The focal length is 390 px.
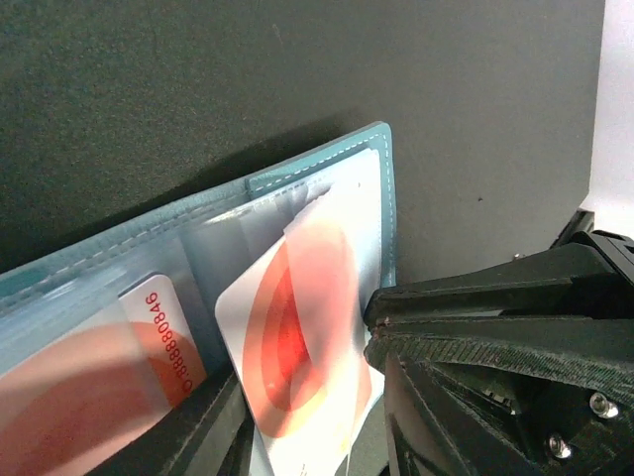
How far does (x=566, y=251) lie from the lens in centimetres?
13.5

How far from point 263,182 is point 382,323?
58 millimetres

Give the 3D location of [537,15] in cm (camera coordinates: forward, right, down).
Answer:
(26.6, 15.1, -15.6)

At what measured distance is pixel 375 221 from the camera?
12.7cm

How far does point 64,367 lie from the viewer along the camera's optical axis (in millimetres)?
67

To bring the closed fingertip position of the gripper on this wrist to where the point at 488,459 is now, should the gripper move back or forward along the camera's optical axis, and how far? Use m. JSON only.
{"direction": "back", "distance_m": 0.042}

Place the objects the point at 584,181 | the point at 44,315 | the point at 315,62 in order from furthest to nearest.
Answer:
1. the point at 584,181
2. the point at 315,62
3. the point at 44,315

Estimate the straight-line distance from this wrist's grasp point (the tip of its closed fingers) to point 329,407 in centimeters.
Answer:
2.7

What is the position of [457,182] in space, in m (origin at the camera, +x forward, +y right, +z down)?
(0.195, 0.070, -0.029)

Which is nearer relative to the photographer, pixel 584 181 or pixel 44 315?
pixel 44 315

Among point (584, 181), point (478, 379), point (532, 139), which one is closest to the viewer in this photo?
point (478, 379)

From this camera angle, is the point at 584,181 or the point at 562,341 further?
the point at 584,181

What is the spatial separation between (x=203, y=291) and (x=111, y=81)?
0.150ft

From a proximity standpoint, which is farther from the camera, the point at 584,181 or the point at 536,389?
the point at 584,181

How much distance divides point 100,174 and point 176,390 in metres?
0.047

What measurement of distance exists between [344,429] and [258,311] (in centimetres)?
6.5

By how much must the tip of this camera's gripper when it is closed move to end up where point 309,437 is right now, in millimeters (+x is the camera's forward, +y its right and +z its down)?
(15, -3, 23)

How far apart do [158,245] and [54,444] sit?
0.039 m

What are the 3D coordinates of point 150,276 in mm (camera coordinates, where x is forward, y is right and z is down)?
(78, -34, 7)

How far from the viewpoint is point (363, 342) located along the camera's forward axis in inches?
5.23

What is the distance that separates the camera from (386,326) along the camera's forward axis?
117mm

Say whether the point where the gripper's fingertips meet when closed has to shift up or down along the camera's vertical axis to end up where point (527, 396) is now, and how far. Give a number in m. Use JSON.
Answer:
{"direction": "down", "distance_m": 0.018}

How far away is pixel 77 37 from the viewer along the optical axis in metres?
0.067

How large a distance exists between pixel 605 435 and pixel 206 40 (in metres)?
0.144

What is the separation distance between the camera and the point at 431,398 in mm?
74

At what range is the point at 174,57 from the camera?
0.081m

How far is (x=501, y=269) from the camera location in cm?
13.1
